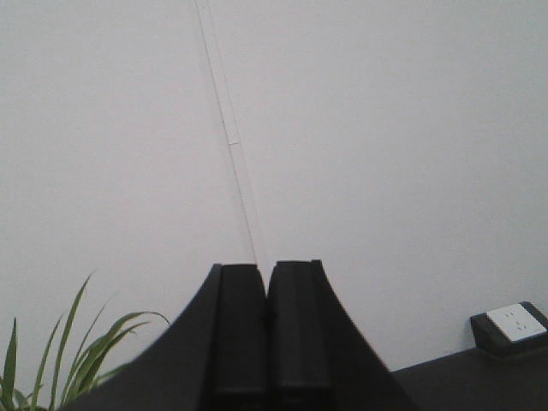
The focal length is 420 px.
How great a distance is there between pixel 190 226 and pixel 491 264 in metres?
0.703

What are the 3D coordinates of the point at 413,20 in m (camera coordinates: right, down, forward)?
(0.351, -0.395, 1.007)

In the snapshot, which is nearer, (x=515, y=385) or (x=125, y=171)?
(x=515, y=385)

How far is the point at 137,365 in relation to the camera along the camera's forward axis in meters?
0.075

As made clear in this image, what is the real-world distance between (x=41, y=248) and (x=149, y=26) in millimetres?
519

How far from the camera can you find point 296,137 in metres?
0.951

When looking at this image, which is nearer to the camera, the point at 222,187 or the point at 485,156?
the point at 222,187

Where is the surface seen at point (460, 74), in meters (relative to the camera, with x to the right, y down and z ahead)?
(0.463, -0.269, 1.014)

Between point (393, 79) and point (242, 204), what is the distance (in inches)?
18.02

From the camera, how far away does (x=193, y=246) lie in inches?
35.66

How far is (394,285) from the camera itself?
0.964m

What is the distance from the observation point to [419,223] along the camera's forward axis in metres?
0.981

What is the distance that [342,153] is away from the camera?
3.163 ft

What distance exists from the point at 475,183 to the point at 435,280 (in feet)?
0.814

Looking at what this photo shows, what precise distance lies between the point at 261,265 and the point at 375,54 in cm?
55.1

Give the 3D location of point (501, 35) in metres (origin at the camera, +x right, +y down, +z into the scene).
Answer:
(0.573, -0.369, 1.036)

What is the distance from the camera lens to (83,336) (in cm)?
86.4

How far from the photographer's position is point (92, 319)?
869mm

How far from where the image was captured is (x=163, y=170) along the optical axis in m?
0.906

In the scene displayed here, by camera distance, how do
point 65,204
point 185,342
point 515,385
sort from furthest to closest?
point 65,204 → point 515,385 → point 185,342

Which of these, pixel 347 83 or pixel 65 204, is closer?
pixel 65 204

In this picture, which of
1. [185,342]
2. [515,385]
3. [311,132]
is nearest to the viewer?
[185,342]

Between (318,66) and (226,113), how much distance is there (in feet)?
0.782
